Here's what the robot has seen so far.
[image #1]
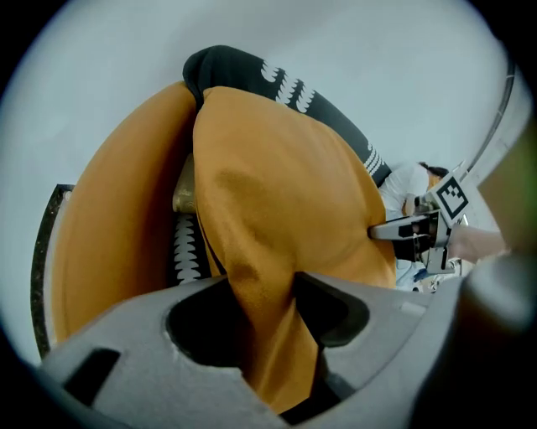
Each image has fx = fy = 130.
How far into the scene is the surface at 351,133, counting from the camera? 17.2 in.
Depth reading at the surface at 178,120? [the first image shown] It's roughly 6.2 in from the lens.
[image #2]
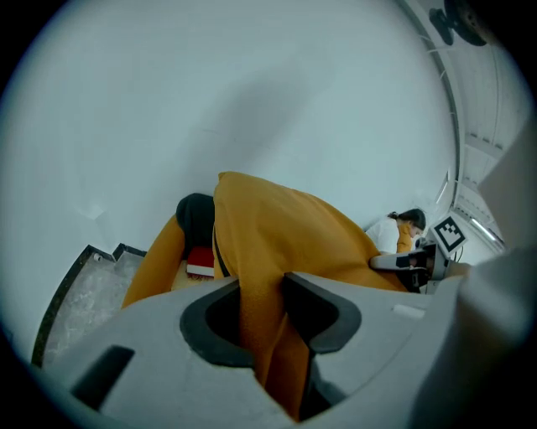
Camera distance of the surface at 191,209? 20.5 in, roughly.
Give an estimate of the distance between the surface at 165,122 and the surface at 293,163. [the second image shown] I get 23.0 in.
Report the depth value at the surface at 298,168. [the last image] It's 22.9 in away.
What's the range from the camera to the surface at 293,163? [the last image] 22.3 in from the camera.
